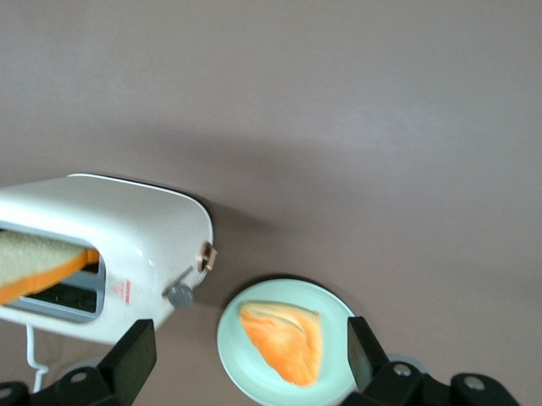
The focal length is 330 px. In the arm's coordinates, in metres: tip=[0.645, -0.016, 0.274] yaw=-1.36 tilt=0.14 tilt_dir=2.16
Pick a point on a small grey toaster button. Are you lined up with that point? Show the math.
Small grey toaster button: at (179, 295)
Going straight down, the gripper lands at: (296, 205)
Offset right in the image ≈ -0.102 m
Offset up in the image ≈ -0.060 m
Image right, in the arm's axes = (cos(yaw), sin(yaw)) = (cos(-1.36), sin(-1.36)) = (0.209, -0.978)
Image up, in the arm's axes = (-sin(yaw), cos(yaw)) = (0.978, 0.209)
Move = offset right · image right + offset up · image up = -0.102 · (0.209, -0.978) + (-0.060) · (0.978, 0.209) = (-0.080, 0.087) m
Target = tip + move = (0.645, -0.016) + (-0.080, 0.087) = (0.565, 0.071) m
Distance to move = √((-0.080)² + 0.087²) = 0.118 m
Lined up (within 0.02 m)? 0.118 ≥ 0.02, so no
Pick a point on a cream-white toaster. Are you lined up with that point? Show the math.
Cream-white toaster: at (102, 245)
Going straight down, the gripper lands at: (296, 205)
Offset right in the image ≈ -0.162 m
Offset up in the image ≈ -0.006 m
Image right, in the arm's axes = (cos(yaw), sin(yaw)) = (cos(-1.36), sin(-1.36)) = (0.209, -0.978)
Image up, in the arm's axes = (-sin(yaw), cos(yaw)) = (0.978, 0.209)
Move = offset right · image right + offset up · image up = -0.162 · (0.209, -0.978) + (-0.006) · (0.978, 0.209) = (-0.040, 0.157) m
Target = tip + move = (0.645, -0.016) + (-0.040, 0.157) = (0.605, 0.141) m
Distance to move = √((-0.040)² + 0.157²) = 0.162 m
Lined up (within 0.02 m)? 0.162 ≥ 0.02, so no
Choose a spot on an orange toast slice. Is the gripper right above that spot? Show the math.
Orange toast slice: at (284, 338)
Going straight down, the gripper lands at: (296, 205)
Offset right in the image ≈ -0.013 m
Offset up in the image ≈ -0.163 m
Image right, in the arm's axes = (cos(yaw), sin(yaw)) = (cos(-1.36), sin(-1.36)) = (0.209, -0.978)
Image up, in the arm's axes = (-sin(yaw), cos(yaw)) = (0.978, 0.209)
Move = offset right · image right + offset up · image up = -0.013 · (0.209, -0.978) + (-0.163) · (0.978, 0.209) = (-0.162, -0.021) m
Target = tip + move = (0.645, -0.016) + (-0.162, -0.021) = (0.483, -0.037) m
Distance to move = √((-0.162)² + (-0.021)²) = 0.163 m
Lined up (within 0.02 m)? 0.163 ≥ 0.02, so no
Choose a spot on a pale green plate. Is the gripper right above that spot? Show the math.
Pale green plate: at (339, 314)
Going straight down, the gripper lands at: (296, 205)
Offset right in the image ≈ 0.057 m
Offset up in the image ≈ -0.147 m
Image right, in the arm's axes = (cos(yaw), sin(yaw)) = (cos(-1.36), sin(-1.36)) = (0.209, -0.978)
Image up, in the arm's axes = (-sin(yaw), cos(yaw)) = (0.978, 0.209)
Move = offset right · image right + offset up · image up = 0.057 · (0.209, -0.978) + (-0.147) · (0.978, 0.209) = (-0.132, -0.086) m
Target = tip + move = (0.645, -0.016) + (-0.132, -0.086) = (0.513, -0.102) m
Distance to move = √((-0.132)² + (-0.086)²) = 0.158 m
Lined up (within 0.02 m)? 0.158 ≥ 0.02, so no
